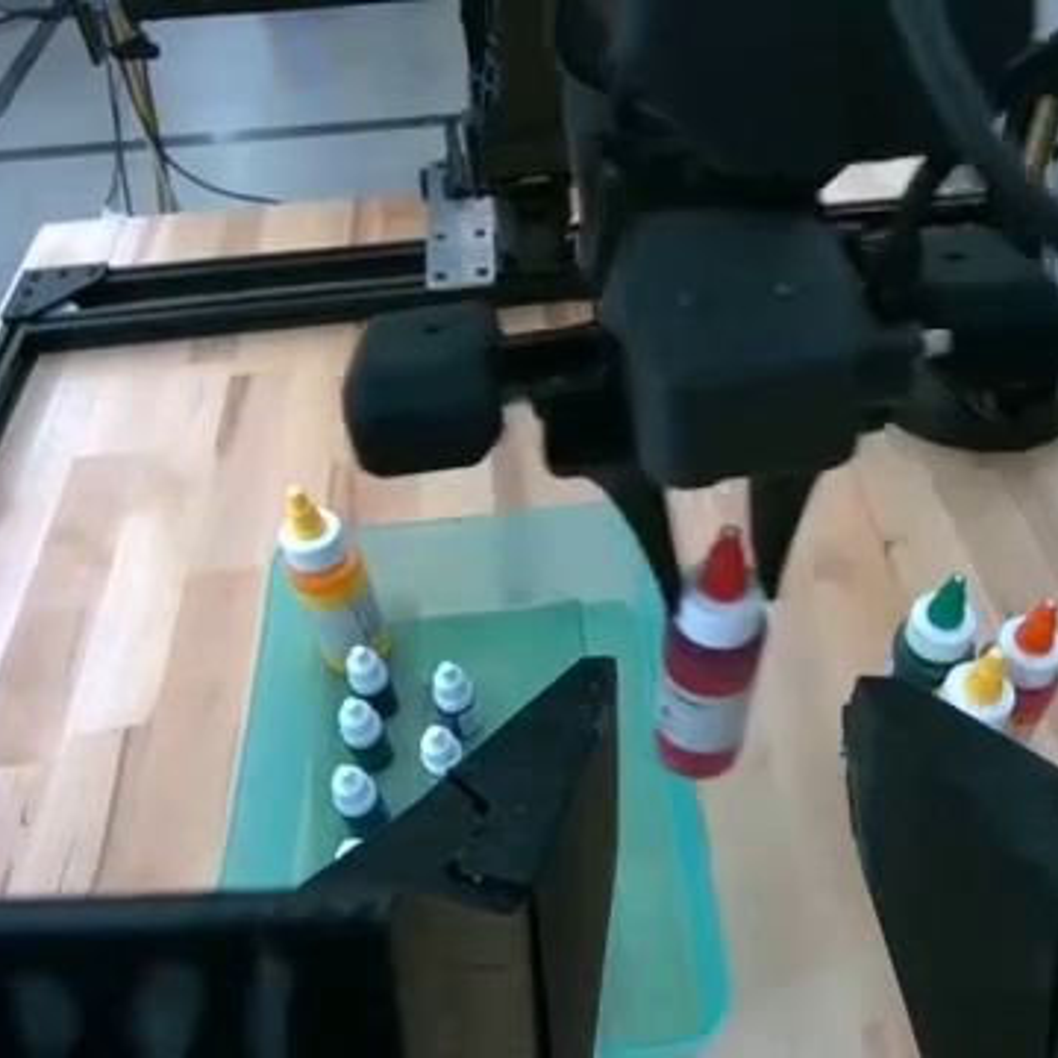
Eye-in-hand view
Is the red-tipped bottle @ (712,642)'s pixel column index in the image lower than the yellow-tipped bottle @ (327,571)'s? no
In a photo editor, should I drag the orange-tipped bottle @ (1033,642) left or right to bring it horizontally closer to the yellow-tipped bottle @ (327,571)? left
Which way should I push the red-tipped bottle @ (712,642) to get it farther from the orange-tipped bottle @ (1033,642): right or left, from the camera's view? left
